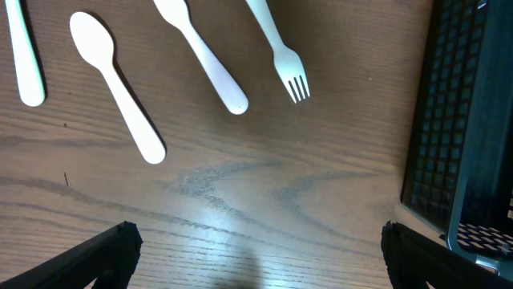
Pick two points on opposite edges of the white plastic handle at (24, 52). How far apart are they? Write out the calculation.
Actual span ≈ 1.9 cm
Edges: (13, 54), (33, 51)
Apparent span = sqrt((33 - 13)^2 + (54 - 51)^2) = 20 px
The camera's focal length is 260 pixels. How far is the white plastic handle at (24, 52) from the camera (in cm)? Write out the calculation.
Depth = focal length * actual span / apparent span = 260 * 1.9 / 20 = 24.7 cm
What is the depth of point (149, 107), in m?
0.263
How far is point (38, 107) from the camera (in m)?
0.257
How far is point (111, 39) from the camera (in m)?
0.256
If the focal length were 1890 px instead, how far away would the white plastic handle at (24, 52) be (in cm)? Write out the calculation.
Depth = focal length * actual span / apparent span = 1890 * 1.9 / 20 = 179.6 cm
